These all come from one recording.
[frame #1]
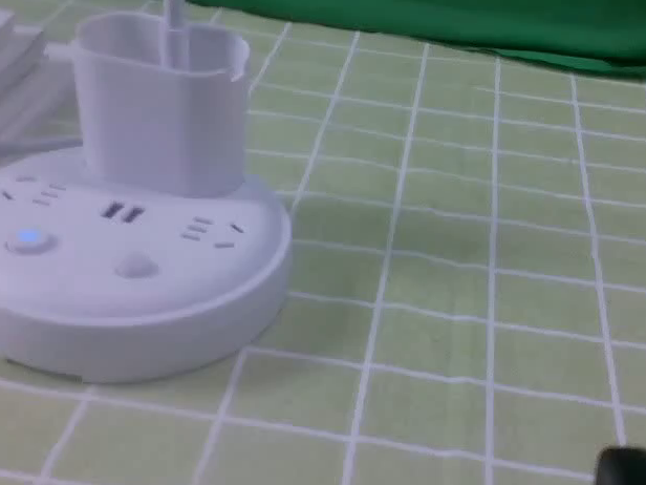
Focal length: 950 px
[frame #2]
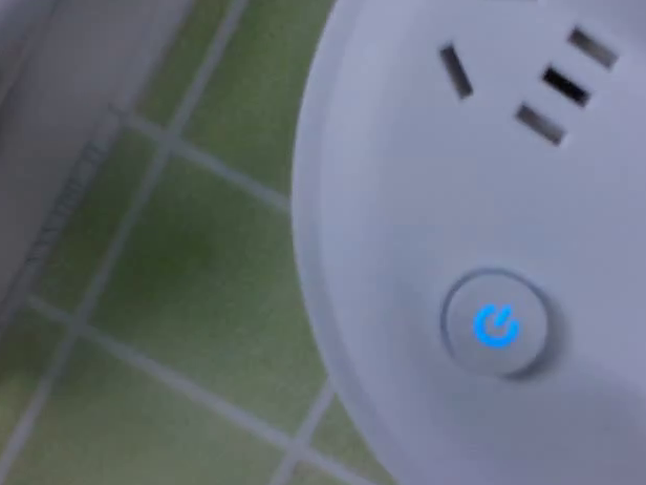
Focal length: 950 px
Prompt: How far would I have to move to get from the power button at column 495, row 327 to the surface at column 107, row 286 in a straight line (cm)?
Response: 7.6

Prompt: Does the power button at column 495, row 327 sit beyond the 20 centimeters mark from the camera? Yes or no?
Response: No.

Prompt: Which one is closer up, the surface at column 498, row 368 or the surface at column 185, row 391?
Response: surface at column 498, row 368

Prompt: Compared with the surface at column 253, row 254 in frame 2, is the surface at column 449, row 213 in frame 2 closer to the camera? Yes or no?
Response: Yes.

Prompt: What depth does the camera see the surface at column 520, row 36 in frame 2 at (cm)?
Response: 14.4

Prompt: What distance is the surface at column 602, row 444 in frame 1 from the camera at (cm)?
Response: 33.2

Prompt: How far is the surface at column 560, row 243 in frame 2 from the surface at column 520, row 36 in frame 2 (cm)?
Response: 3.2

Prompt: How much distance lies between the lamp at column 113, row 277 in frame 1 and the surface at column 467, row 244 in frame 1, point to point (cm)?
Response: 16.6

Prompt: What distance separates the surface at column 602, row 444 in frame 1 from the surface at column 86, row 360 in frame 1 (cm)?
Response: 18.3

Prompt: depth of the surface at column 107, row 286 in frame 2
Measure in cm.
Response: 18.1

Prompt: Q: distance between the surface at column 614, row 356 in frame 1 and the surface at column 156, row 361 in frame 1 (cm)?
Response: 17.8

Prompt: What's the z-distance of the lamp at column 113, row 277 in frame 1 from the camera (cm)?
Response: 33.6

